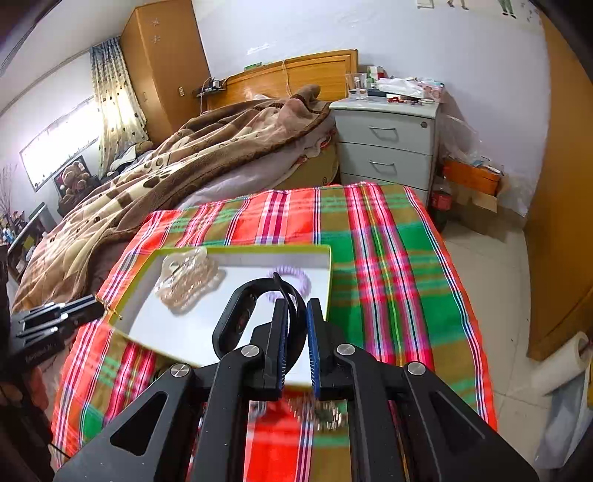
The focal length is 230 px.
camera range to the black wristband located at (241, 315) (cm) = 14
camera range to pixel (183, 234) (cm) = 39
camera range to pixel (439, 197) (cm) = 84
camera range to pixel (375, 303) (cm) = 22
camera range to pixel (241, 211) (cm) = 39
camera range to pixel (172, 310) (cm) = 26
